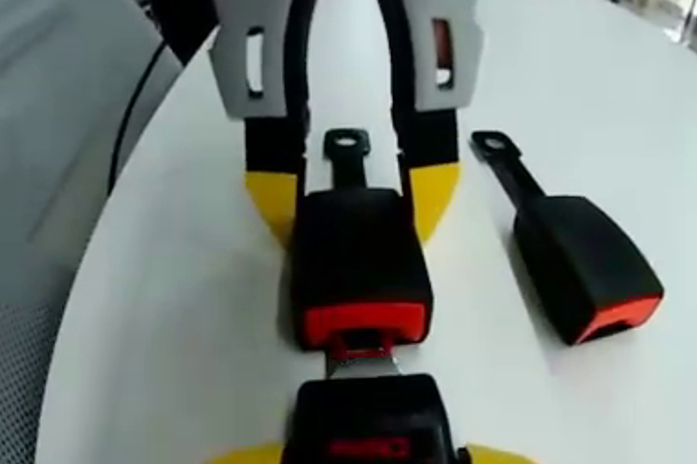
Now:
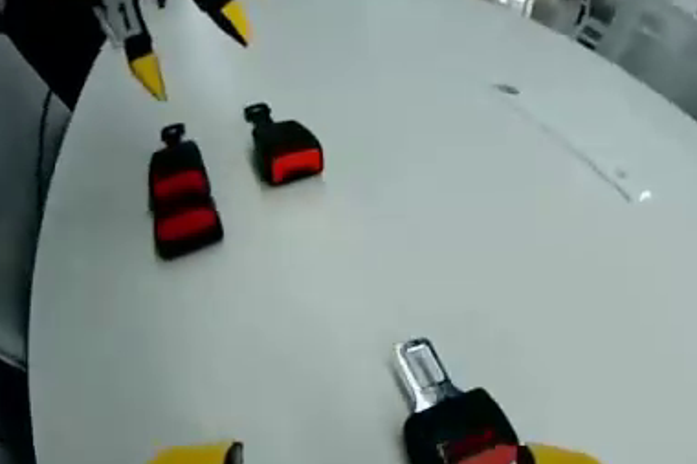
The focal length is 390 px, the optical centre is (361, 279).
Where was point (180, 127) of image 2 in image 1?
[361, 137]
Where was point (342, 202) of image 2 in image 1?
[652, 406]
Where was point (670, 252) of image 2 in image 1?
out of view
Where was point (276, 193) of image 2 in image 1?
[553, 360]
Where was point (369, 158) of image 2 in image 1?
[675, 303]
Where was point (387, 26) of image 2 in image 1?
[611, 51]
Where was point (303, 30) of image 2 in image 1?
[515, 27]
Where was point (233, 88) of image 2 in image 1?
hidden
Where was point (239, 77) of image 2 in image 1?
hidden
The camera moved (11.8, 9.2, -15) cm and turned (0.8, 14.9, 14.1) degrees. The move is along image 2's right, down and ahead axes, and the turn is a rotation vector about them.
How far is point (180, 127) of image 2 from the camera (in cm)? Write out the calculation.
Match in image 1: (361, 137)
Lens distortion: too large to triangulate
Depth by eye ≈ 37.1 cm
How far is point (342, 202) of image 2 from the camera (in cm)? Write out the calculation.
Match in image 1: (652, 406)
Lens distortion: too large to triangulate
Depth by eye ≈ 31.1 cm
